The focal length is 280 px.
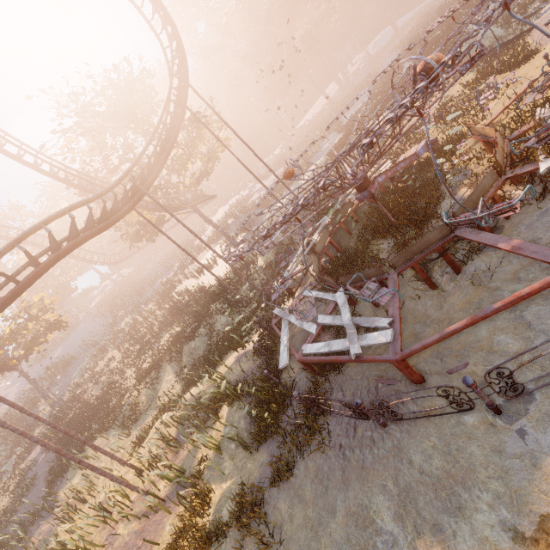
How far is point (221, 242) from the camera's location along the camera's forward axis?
120 ft

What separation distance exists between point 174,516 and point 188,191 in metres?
28.9

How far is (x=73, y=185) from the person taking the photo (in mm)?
19703

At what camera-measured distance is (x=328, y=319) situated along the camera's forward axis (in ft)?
26.5

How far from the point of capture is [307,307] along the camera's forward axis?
8.30 metres

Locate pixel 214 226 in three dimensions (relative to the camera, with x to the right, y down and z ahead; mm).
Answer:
(-6678, -5352, 30312)

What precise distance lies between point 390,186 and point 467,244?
246 inches

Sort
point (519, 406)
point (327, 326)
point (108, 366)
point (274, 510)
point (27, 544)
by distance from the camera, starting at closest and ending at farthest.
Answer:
point (519, 406), point (274, 510), point (327, 326), point (27, 544), point (108, 366)

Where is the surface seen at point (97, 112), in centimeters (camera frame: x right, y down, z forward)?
(-1357, -1245, 2103)

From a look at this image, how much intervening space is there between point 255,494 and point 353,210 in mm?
12533

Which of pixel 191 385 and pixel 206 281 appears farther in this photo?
pixel 206 281

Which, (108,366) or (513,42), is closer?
(513,42)

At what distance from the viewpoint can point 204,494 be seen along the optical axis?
7977 mm

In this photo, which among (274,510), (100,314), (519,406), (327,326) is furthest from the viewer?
(100,314)

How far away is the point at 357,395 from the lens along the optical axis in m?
6.66

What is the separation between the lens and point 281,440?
7551mm

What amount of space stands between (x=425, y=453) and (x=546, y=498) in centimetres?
157

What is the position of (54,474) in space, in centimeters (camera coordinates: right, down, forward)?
(-1396, 1266, 1742)

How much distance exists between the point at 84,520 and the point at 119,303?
34.1 meters

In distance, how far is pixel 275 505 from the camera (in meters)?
6.25

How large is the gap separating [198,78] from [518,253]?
220 feet

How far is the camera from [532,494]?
3.56m
